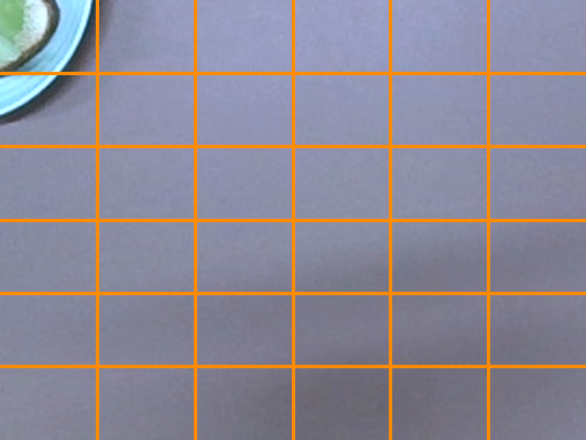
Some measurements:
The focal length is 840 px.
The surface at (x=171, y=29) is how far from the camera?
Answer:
Its depth is about 56.7 centimeters.
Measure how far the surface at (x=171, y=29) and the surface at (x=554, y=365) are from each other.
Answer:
That's roughly 35.1 centimeters.
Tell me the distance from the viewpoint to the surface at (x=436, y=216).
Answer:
Depth: 56.7 centimeters.
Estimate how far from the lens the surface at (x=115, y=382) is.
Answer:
Maybe 60.8 centimeters.
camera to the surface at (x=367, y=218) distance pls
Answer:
Depth: 57.2 centimeters.
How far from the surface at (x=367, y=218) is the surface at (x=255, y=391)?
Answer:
Around 14.6 centimeters.
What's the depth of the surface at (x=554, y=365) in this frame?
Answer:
Close to 57.5 centimeters.
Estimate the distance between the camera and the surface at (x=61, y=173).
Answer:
It's about 58.9 centimeters away.
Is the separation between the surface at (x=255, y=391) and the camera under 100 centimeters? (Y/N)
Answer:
Y.
